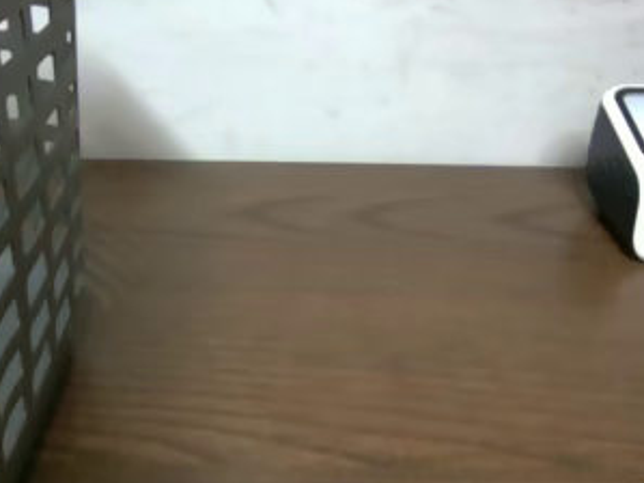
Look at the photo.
[request] quick check: the spot at (218, 326) or the spot at (528, 158) closer to cam?
[reply] The spot at (218, 326).
[request] quick check: the spot at (498, 212) or the spot at (227, 406) closer to cam?
[reply] The spot at (227, 406).
[request] quick check: the spot at (166, 72) or the spot at (26, 208) closer to cam?
[reply] The spot at (26, 208).
